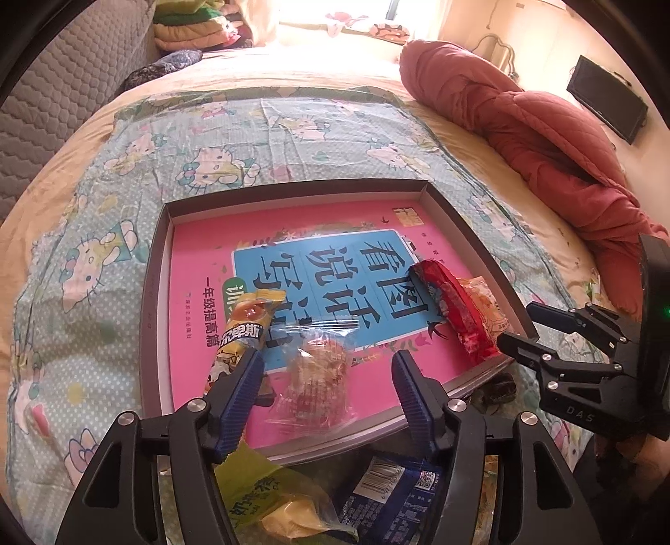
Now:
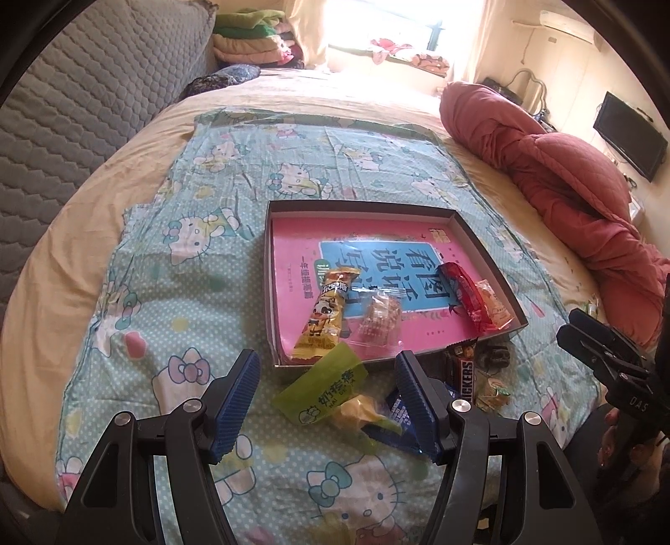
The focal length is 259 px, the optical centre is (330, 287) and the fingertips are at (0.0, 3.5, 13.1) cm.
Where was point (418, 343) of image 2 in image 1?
[383, 400]
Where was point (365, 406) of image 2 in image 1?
[297, 518]
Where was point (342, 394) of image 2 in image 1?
[265, 499]
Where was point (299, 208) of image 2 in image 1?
[208, 206]
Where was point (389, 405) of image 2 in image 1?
[337, 506]
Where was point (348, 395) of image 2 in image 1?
[274, 499]
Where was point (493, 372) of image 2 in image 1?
[492, 410]
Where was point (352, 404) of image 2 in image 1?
[278, 519]
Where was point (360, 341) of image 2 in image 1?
[286, 417]
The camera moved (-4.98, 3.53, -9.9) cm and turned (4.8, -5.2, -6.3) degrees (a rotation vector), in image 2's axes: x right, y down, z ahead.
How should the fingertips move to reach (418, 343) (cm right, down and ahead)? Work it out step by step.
In image 1: (383, 400)
Lens distortion: small
Corrected for the turn = (383, 400) rotated by (-4.8, 5.2, 6.3) degrees = (396, 437)
Shift in y = 437 - 343 = 94 px
Pixels from centre = 437 - 287 = 150 px
Depth = (focal length · move down - pixels from centre · move ahead) / shift = (259 · 3.53 - 150 · (-9.9)) / 94 = (914.27 - (-1485)) / 94 = 2399.27 / 94 = 25.5 cm
Right of the camera ≈ 9.2 cm
Down from the camera ≈ 5.8 cm
From the fingertips = (right, down, depth) - fingertips = (9.2, 5.8, 25.5) - (0.0, 3.5, 13.1) = (9.2, 2.3, 12.4) cm
Between the fingers? no
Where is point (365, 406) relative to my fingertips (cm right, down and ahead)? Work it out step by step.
In image 1: (297, 518)
Lens distortion: too large to triangulate
Estimated depth ≈ 18.5 cm
Right of the camera ≈ 2.7 cm
Down from the camera ≈ 9.2 cm
From the fingertips = (right, down, depth) - fingertips = (2.7, 9.2, 18.5) - (0.0, 3.5, 13.1) = (2.7, 5.7, 5.4) cm
Between the fingers? no
